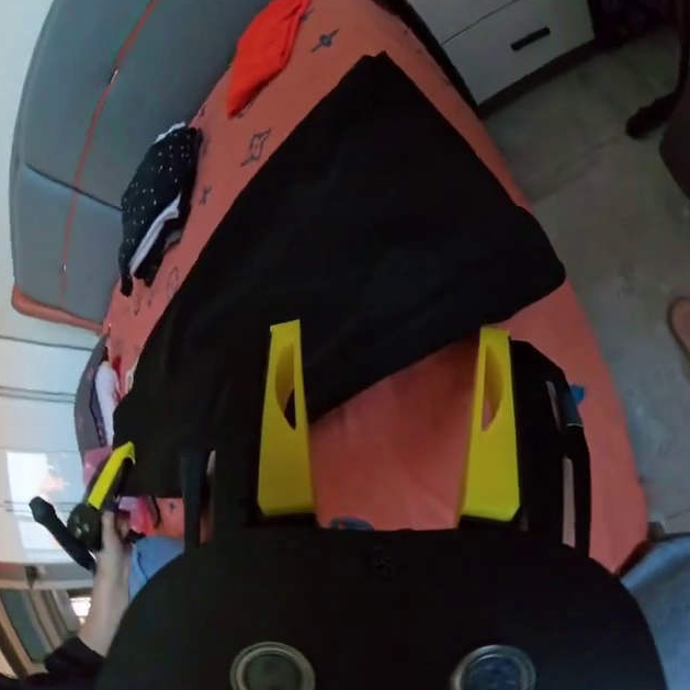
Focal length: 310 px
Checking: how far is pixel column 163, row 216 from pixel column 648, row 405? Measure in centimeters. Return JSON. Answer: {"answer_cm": 115.0}
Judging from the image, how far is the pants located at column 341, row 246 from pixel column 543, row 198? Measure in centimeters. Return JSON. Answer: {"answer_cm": 71.4}
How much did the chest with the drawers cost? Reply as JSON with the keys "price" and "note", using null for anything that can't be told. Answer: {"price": null, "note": "The price can't be told from the photo."}
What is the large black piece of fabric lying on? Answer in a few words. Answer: An orange-pink bed sheet
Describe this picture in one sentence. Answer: A gripper with two yellow fingers is held over a bed with a patterned orange-pink sheet, where a large black garment is spread out near a red cloth and a dark spotted one, with a drawer unit beside the bed.
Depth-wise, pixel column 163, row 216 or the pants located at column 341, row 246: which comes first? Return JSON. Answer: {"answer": "pants located at column 341, row 246"}
